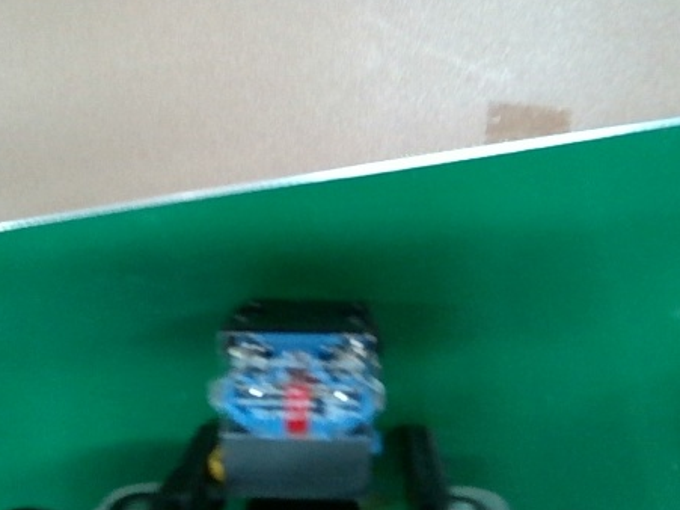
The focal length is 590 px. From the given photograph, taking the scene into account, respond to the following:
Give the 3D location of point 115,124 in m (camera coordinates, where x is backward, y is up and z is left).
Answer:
(-0.216, 0.048, 0.083)

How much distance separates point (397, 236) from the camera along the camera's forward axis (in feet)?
0.473

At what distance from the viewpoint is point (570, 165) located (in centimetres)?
13.8

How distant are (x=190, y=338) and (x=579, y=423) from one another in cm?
10.2

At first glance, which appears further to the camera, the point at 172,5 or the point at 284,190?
the point at 172,5

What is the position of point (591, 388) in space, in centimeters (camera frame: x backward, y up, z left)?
(-14.5, -3.4, -6.4)

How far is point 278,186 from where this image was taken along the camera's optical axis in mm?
145

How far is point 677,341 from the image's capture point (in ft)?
0.465

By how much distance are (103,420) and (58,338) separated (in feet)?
0.082

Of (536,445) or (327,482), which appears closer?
(327,482)

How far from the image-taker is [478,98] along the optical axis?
203 mm

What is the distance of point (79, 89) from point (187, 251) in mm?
106

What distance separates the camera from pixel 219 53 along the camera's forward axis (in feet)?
0.685

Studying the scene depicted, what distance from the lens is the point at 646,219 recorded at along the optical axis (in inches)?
5.44

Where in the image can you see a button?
[302,403]

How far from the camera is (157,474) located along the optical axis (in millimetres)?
160

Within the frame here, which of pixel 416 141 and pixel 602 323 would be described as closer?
pixel 602 323
